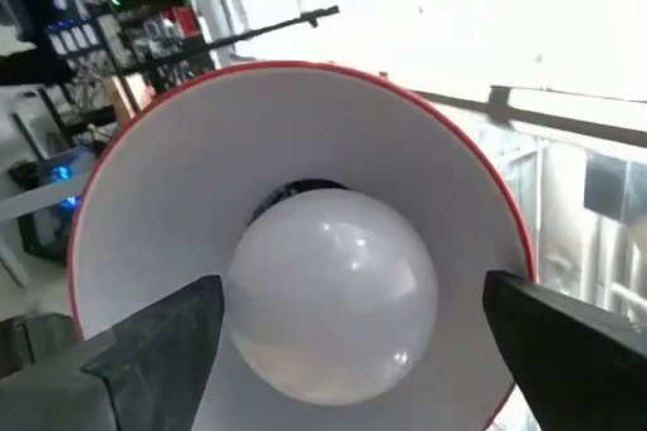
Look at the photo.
**Can you tell me how I should move the hand, sideways, vertically and forward or back, to get to the white lightbulb? I need it in inches. Reply in plain English.**
The hand-frame displacement from the fingertips to the white lightbulb is 0.2 inches to the left, 0.2 inches up and 0.3 inches back.

